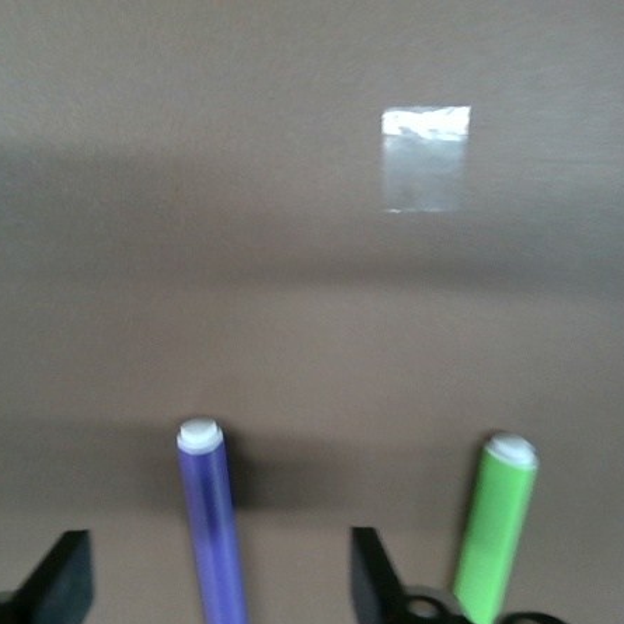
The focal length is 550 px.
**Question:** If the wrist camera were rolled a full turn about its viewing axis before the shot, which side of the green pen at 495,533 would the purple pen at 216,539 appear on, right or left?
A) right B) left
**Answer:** B)

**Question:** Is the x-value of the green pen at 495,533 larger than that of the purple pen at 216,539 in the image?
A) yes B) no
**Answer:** A)

